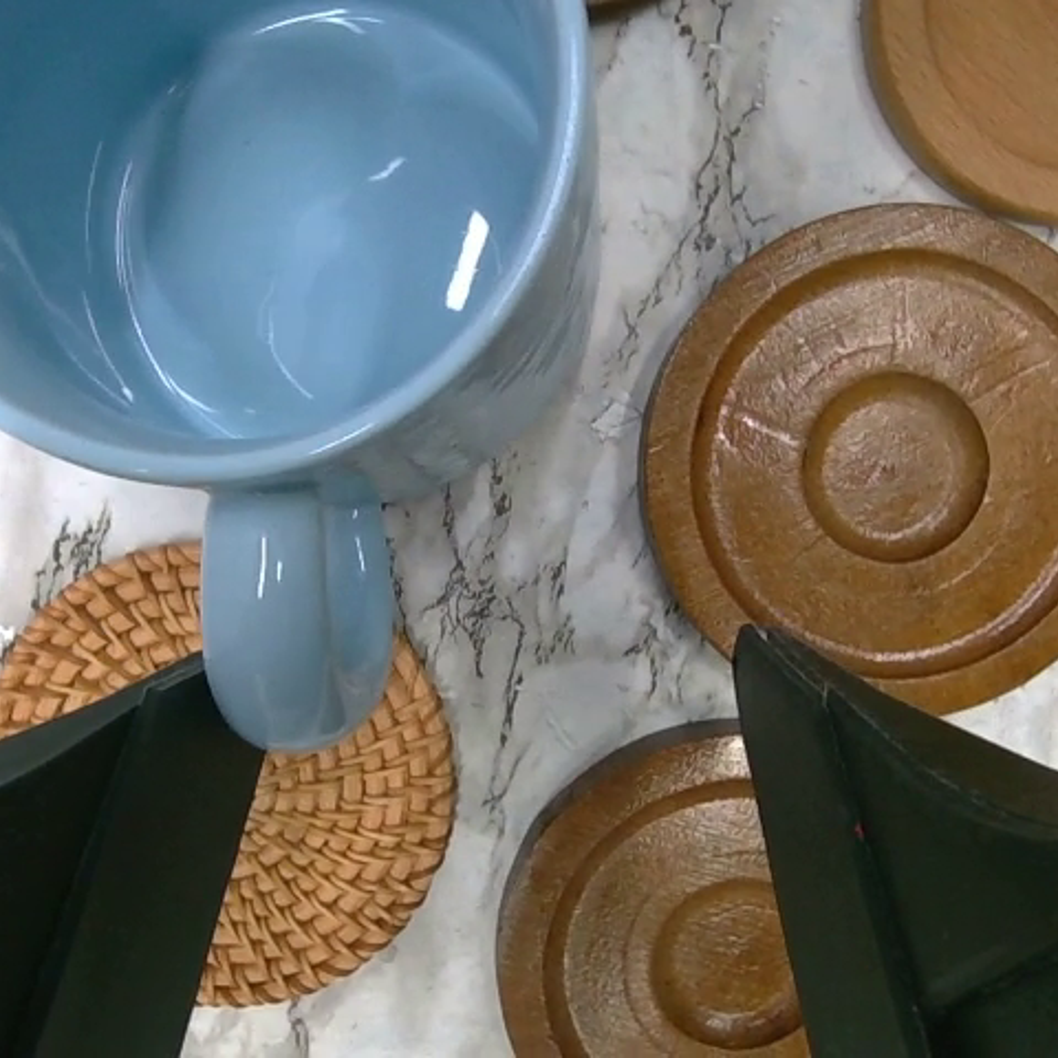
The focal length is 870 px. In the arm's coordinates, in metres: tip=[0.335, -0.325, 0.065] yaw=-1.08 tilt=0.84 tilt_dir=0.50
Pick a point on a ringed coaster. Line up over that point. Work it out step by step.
Ringed coaster: at (344, 843)
Where the gripper would land: (513, 615)
Error right in the picture: about -0.039 m
Error up in the picture: about -0.051 m
Picture right, in the arm's axes = (cos(yaw), sin(yaw)) = (cos(-1.08), sin(-1.08)) = (0.471, -0.882)
Picture up, in the arm's axes = (-sin(yaw), cos(yaw)) = (0.882, 0.471)
Move = error right * picture right + error up * picture up = -0.039 * (0.471, -0.882) + (-0.051) * (0.882, 0.471) = (-0.063, 0.010) m
Target = tip + move = (0.335, -0.325) + (-0.063, 0.010) = (0.272, -0.315) m
Distance to move = sqrt((-0.063)^2 + 0.010^2) = 0.064 m
Lined up to begin with (within 0.02 m)? 0.064 >= 0.02, so no
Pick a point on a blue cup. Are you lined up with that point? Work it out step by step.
Blue cup: at (261, 254)
Where the gripper would land: (513, 615)
Error right in the picture: about -0.049 m
Error up in the picture: about 0.075 m
Picture right, in the arm's axes = (cos(yaw), sin(yaw)) = (cos(-1.08), sin(-1.08)) = (0.471, -0.882)
Picture up, in the arm's axes = (-sin(yaw), cos(yaw)) = (0.882, 0.471)
Move = error right * picture right + error up * picture up = -0.049 * (0.471, -0.882) + 0.075 * (0.882, 0.471) = (0.043, 0.079) m
Target = tip + move = (0.335, -0.325) + (0.043, 0.079) = (0.378, -0.246) m
Distance to move = sqrt(0.043^2 + 0.079^2) = 0.090 m
Lined up (within 0.02 m)? 0.090 >= 0.02, so no
